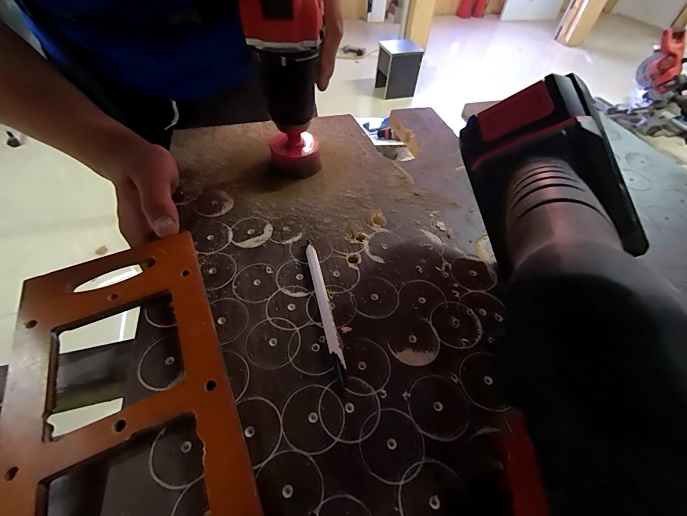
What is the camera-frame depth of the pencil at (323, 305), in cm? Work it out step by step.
Edge pixels: (308, 242), (344, 384)
Real size across the view: about 10.1 cm
Apparent size = sqrt((344 - 308)^2 + (384 - 242)^2) = 146 px
Focal length: about 310 px
Depth = focal length * real size / apparent size = 310 * 10.1 / 146 = 21.4 cm
